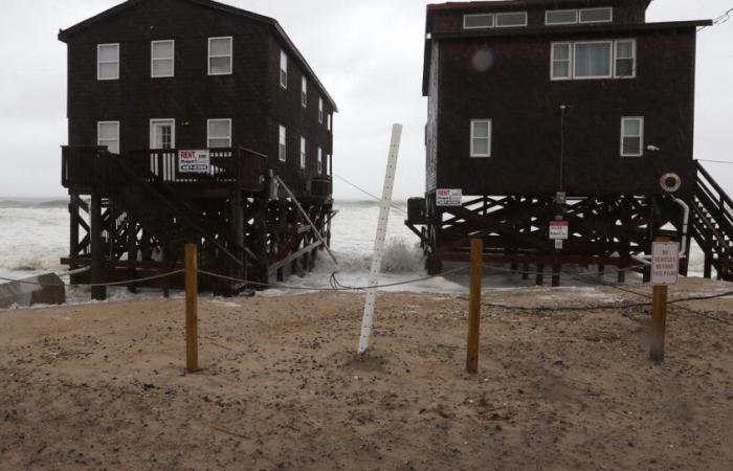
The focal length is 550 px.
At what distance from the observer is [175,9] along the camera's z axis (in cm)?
2036

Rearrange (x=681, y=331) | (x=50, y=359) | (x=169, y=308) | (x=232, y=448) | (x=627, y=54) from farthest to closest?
1. (x=627, y=54)
2. (x=169, y=308)
3. (x=681, y=331)
4. (x=50, y=359)
5. (x=232, y=448)

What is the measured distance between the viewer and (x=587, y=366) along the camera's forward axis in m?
7.17

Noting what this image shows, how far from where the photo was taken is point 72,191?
17.1m

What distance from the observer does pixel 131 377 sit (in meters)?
6.55

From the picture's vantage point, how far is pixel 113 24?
2083 centimetres

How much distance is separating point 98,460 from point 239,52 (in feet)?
57.9

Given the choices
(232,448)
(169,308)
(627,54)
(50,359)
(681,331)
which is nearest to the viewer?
(232,448)

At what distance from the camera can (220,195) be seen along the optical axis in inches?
616

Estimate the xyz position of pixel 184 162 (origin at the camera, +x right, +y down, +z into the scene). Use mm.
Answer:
(-5138, -2058, 15531)

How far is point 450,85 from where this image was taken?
2014cm

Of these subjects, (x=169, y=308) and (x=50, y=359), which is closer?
(x=50, y=359)

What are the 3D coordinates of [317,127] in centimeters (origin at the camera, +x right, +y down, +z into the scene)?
(-271, -604, 3061)

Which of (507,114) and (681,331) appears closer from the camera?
(681,331)

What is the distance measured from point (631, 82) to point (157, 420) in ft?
62.7

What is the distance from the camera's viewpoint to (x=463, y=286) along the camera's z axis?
62.6 feet

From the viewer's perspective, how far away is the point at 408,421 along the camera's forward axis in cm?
544

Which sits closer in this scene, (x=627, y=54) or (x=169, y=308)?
(x=169, y=308)

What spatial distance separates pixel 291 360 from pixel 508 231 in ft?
47.4

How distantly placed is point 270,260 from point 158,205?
4.04 meters

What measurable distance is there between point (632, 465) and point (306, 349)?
4518 millimetres

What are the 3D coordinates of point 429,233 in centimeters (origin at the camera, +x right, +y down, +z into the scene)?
(304, -8, 2633)

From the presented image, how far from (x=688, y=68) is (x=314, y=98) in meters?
17.4
